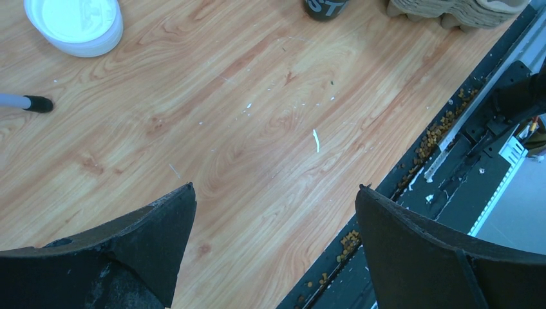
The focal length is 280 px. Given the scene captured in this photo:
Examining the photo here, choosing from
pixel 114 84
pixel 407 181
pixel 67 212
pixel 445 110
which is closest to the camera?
pixel 67 212

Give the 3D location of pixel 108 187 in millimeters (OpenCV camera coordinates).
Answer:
(-204, 36, 333)

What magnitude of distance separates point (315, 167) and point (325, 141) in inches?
1.64

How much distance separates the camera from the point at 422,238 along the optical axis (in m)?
0.082

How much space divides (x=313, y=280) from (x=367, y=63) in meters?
0.335

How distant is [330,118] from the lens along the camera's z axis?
41.0 cm

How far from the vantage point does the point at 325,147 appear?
40.0 centimetres

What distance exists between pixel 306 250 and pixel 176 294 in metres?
0.168

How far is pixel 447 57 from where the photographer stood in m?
0.479

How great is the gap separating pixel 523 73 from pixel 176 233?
0.640 meters

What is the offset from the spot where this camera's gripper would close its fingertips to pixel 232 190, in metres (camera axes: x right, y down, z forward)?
(-0.058, 0.026, 0.212)

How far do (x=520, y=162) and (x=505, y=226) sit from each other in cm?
11.7

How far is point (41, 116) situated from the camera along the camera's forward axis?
332mm

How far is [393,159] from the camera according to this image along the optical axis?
41.8 cm

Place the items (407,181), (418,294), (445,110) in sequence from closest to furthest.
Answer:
(418,294) < (407,181) < (445,110)

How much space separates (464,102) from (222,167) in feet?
1.386

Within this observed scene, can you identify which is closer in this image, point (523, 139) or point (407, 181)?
point (407, 181)

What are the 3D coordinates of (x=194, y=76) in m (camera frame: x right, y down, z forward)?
(-0.115, -0.111, 0.381)

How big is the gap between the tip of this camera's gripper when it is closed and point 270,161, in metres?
0.231

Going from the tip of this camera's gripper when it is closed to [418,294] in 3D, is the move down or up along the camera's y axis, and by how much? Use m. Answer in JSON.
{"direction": "down", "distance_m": 0.024}

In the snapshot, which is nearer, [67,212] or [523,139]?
[67,212]

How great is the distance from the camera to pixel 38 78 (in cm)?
34.0

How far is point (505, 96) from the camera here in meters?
0.449

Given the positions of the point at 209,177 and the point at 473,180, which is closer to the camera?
the point at 209,177

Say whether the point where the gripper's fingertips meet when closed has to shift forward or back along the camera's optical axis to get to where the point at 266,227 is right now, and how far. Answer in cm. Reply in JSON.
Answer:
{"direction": "forward", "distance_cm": 21.2}

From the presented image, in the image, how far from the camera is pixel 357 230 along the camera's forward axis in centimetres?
40.5

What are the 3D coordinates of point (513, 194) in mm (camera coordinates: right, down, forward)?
(385, 60, 449)
